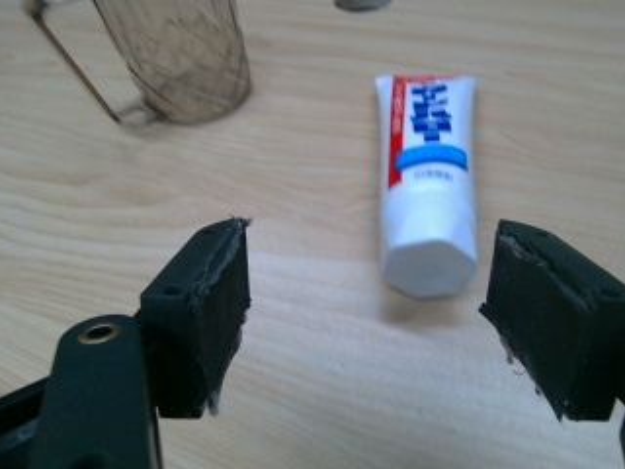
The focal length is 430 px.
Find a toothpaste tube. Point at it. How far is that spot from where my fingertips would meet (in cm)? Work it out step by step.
Where the fingertips would meet: at (368, 259), depth ≈ 11.2 cm
Toothpaste tube: at (424, 176), depth ≈ 16.9 cm
Forward = object depth − fingertip depth = 16.9 − 11.2 = 5.7 cm
Right of the fingertips ≈ 2.7 cm
Down from the fingertips ≈ -2.9 cm
Total distance = √(forward² + right² + down²) = √(5.7² + 2.7² + (-2.9)²) = 6.9 cm
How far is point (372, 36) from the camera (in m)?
0.320
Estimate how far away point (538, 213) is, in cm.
20.2
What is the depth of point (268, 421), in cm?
15.4
